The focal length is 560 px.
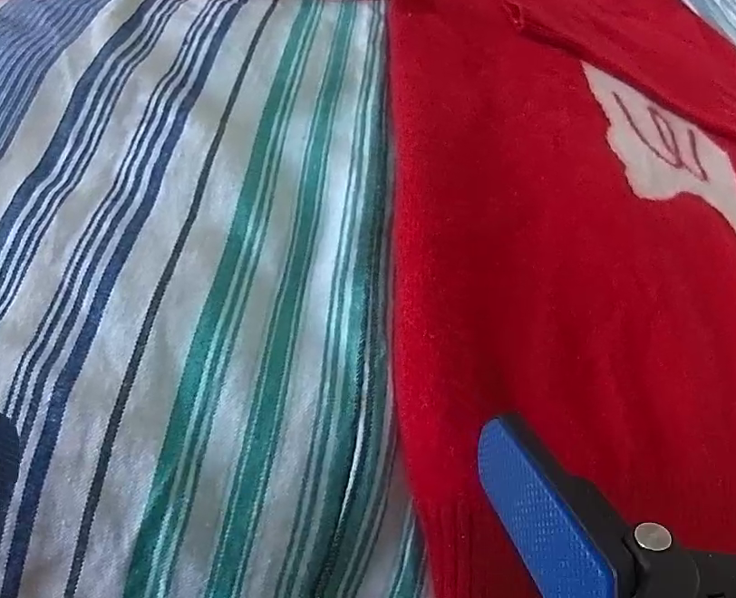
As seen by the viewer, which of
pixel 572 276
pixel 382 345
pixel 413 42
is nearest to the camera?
pixel 382 345

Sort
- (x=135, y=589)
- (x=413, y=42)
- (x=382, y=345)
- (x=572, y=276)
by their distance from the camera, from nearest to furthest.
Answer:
(x=135, y=589) < (x=382, y=345) < (x=572, y=276) < (x=413, y=42)

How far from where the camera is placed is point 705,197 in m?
0.252

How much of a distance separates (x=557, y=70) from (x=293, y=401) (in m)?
0.230

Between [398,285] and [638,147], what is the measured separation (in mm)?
170

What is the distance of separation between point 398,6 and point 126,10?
134 millimetres

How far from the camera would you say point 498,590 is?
0.133m

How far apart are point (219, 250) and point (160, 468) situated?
0.067 meters

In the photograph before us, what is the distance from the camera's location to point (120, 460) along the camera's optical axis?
0.402 feet

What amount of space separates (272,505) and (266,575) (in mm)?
18

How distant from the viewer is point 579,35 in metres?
0.296

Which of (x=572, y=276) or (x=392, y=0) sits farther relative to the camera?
(x=392, y=0)

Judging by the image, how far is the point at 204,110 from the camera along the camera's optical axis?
0.618 ft

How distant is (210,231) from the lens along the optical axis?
164 millimetres

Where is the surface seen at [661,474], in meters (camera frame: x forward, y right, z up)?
(0.161, 0.099, -0.058)

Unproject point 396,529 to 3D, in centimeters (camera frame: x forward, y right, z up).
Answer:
(13.8, 1.0, -6.0)

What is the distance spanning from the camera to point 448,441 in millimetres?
147

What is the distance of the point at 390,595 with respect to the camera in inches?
5.13

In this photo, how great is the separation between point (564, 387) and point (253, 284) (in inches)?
3.96

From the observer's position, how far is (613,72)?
29.4 centimetres

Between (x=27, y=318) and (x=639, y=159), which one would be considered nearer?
(x=27, y=318)

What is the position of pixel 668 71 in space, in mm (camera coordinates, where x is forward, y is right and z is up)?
(319, 212, 144)

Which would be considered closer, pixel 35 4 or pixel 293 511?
pixel 293 511
